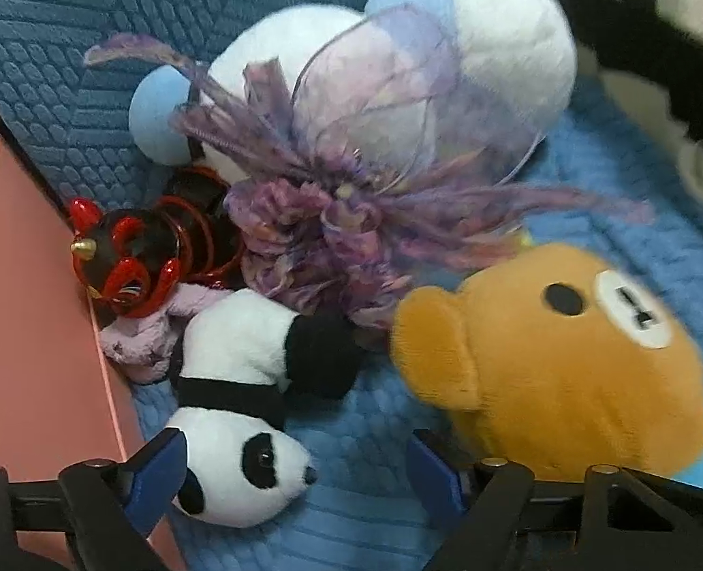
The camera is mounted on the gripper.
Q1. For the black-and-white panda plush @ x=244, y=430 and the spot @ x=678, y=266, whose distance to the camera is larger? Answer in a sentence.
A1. Measured from the camera, the farther of the black-and-white panda plush @ x=244, y=430 and the spot @ x=678, y=266 is the spot @ x=678, y=266.

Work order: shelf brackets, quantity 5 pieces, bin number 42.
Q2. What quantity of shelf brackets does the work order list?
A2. The work order lists 5 pieces.

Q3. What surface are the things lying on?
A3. A blue quilted fabric

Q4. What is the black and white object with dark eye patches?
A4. It is a plush panda toy.

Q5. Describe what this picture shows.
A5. Several soft toys, a sheer purple ribbon-like item and a shiny black and red figure lie together on blue fabric, with gripper fingers at the bottom edge.

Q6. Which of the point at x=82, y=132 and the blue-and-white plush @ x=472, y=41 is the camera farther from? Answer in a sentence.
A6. Of the point at x=82, y=132 and the blue-and-white plush @ x=472, y=41, the one with the larger depth is the point at x=82, y=132.

